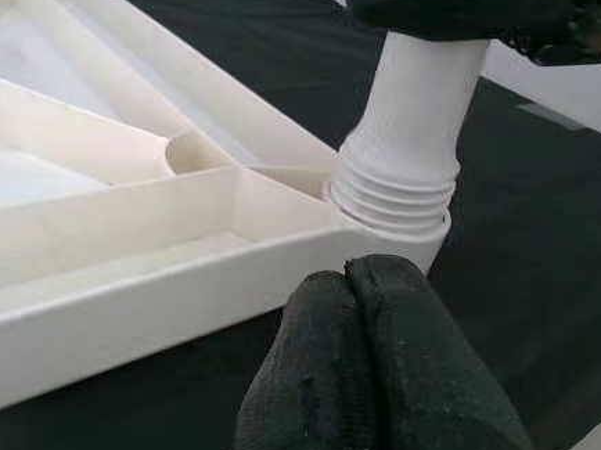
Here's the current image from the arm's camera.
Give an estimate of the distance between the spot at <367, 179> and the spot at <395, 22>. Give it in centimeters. I get 6.6 centimeters.
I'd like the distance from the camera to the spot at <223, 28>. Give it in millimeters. It's roughly 547 millimeters from the lens.
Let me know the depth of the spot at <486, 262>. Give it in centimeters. I'd estimate 28.0 centimeters.
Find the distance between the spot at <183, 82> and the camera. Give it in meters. That's 0.356 meters.
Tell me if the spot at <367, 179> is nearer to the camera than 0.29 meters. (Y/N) Y.
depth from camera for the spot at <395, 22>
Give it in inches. Depth: 6.8 inches.
